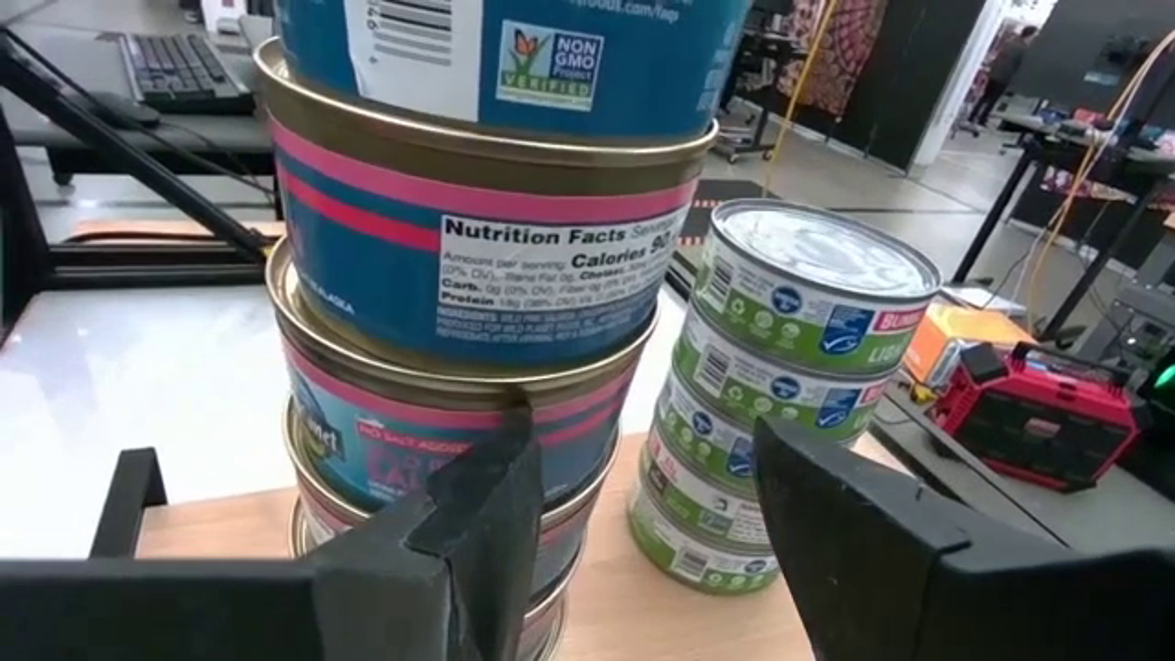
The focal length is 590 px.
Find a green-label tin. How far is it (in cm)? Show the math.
Pixel: (748, 386)
Edge pixels: (674, 350), (868, 419)
Apparent size = sqrt((868 - 674)^2 + (419 - 350)^2) = 206 px
Physical size ≈ 7.6 cm
Distance from the camera = focal length * physical size / apparent size = 590 * 7.6 / 206 = 21.8 cm
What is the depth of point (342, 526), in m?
0.128
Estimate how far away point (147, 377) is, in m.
0.525
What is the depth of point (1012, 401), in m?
1.914
